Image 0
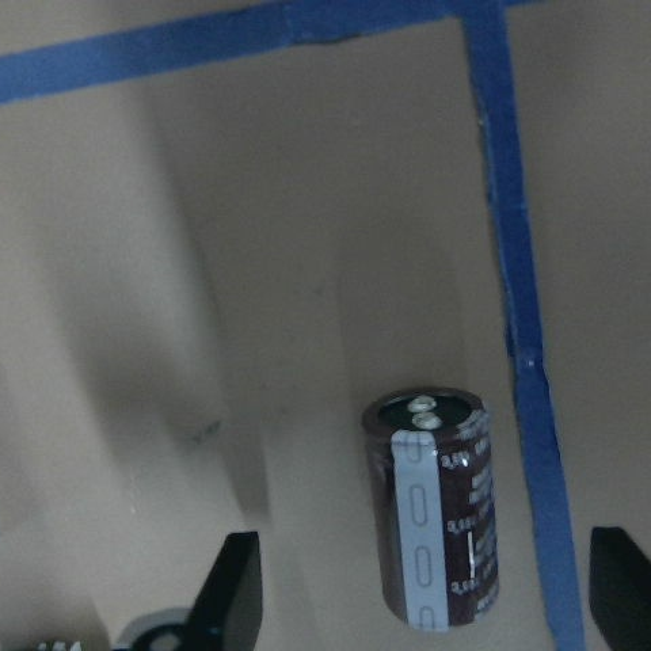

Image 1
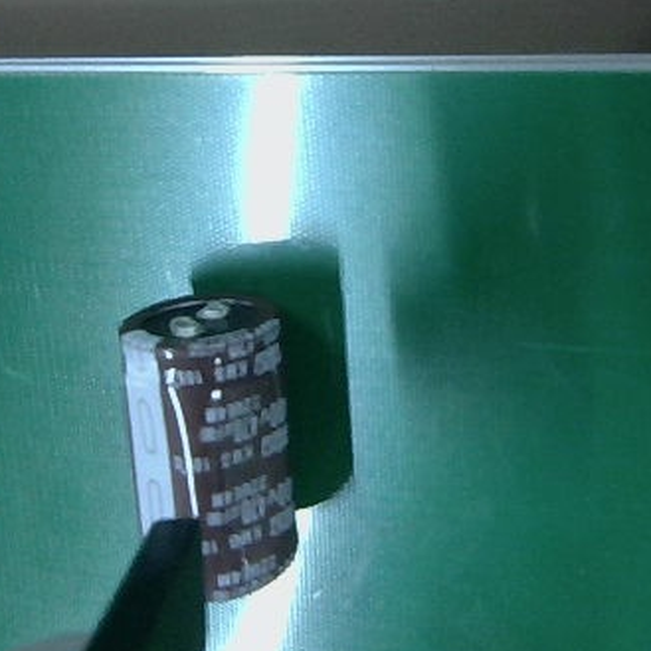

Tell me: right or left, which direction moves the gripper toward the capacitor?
left

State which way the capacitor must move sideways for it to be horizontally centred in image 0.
left

